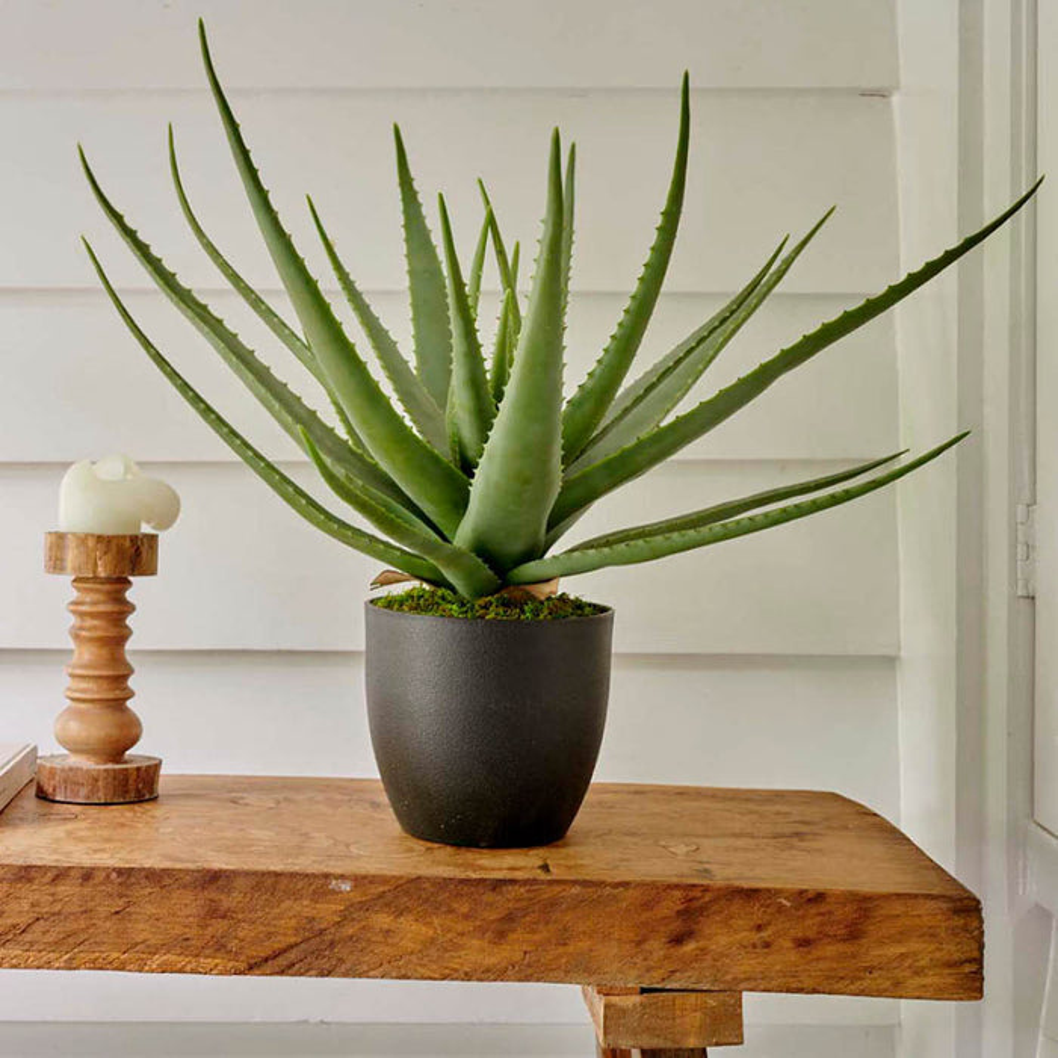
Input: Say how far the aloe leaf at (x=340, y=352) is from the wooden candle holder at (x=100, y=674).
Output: roughly 0.34 meters
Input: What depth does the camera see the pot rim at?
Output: roughly 1.36 meters
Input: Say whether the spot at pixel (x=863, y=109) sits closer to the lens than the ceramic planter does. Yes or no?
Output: no
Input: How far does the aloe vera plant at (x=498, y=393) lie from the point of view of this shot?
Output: roughly 1.42 meters
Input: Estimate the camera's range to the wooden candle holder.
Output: roughly 1.48 meters
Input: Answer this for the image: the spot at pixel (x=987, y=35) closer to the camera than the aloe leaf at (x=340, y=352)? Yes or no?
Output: no
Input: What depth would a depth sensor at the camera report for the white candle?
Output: roughly 1.48 meters
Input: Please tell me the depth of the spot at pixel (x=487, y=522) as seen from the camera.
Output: roughly 1.34 meters
